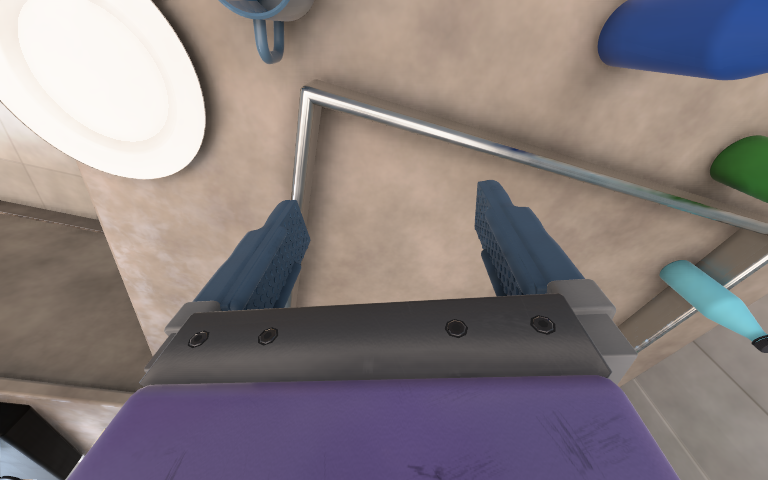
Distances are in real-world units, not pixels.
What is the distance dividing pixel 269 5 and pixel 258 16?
0.09 m

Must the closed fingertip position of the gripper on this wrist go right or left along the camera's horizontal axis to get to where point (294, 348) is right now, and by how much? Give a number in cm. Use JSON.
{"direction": "left", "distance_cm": 2.1}

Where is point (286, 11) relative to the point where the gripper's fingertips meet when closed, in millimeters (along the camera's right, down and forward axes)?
(-89, -190, 95)

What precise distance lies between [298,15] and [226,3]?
8.2cm

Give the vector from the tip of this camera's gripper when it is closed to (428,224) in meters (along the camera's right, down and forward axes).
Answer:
(0.075, -0.012, 0.324)

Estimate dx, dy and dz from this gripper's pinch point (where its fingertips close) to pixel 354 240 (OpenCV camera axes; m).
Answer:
(-0.055, 0.016, 0.344)

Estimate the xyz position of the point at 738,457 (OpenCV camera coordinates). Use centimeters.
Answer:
(117.5, 72.1, 91.6)

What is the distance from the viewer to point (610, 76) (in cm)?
34.6

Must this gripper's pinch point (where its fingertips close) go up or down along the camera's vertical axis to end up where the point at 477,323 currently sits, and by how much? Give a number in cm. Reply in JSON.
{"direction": "down", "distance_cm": 3.3}

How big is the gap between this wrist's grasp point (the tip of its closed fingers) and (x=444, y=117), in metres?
0.28

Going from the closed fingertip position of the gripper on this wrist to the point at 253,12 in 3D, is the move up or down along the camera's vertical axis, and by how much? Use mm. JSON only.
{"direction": "up", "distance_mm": 192}

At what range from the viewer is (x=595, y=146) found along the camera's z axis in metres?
0.40

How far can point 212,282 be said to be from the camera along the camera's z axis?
0.326 ft

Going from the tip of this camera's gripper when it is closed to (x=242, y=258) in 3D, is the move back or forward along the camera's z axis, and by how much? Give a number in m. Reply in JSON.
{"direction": "back", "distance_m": 0.044}

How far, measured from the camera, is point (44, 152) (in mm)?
1278

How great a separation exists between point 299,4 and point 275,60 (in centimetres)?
5.5

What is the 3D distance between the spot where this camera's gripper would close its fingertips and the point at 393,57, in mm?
275

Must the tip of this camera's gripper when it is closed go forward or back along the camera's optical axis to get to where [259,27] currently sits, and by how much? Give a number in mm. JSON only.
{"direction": "forward", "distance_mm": 98}

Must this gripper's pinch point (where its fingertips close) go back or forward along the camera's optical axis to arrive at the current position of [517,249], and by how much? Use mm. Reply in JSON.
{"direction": "back", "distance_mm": 59}

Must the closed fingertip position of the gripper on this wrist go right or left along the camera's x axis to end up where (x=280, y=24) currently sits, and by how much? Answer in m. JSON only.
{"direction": "left", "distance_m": 0.113}
